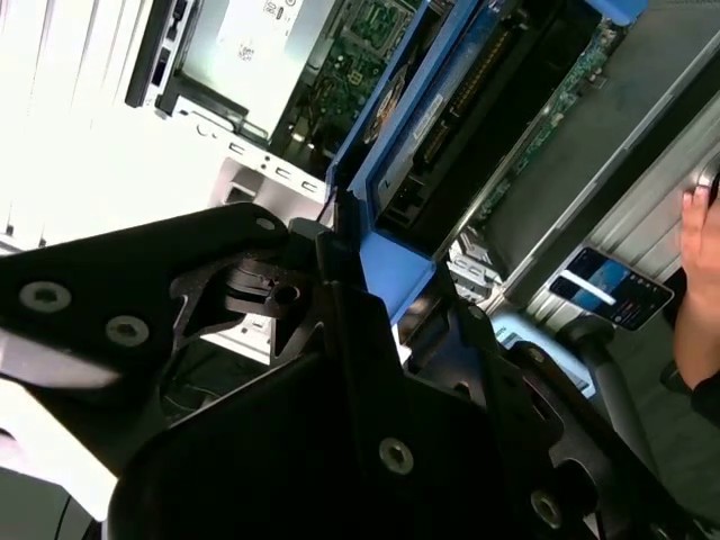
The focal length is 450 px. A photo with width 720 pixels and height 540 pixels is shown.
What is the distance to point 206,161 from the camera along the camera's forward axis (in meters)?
0.51

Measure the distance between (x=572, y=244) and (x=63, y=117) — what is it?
533 millimetres

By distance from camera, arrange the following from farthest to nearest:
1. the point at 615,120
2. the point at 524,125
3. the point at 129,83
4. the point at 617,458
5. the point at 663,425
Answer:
1. the point at 663,425
2. the point at 615,120
3. the point at 129,83
4. the point at 524,125
5. the point at 617,458

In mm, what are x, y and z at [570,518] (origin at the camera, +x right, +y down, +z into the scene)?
(35, 41, 71)

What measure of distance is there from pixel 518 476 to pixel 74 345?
71mm

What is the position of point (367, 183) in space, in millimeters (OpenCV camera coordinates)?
(3, -30, 158)

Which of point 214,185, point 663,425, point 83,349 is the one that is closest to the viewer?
point 83,349

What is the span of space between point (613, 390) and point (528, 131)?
55.3 centimetres

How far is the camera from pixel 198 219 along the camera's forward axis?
9.6 cm

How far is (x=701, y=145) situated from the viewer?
1.639 feet

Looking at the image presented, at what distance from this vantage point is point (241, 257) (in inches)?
3.85

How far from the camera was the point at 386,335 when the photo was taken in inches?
3.46

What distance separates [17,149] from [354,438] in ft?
1.98

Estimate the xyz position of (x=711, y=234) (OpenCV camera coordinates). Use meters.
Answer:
(0.408, -0.038, 0.508)

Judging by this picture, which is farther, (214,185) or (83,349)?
(214,185)

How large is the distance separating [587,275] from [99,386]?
604 millimetres

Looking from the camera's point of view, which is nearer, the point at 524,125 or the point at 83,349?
the point at 83,349

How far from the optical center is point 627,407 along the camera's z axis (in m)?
0.55

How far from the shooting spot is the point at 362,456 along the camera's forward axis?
63 millimetres

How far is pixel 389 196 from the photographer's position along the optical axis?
0.14 m

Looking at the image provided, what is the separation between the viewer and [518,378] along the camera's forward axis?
9.8 cm

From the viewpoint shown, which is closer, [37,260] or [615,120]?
[37,260]
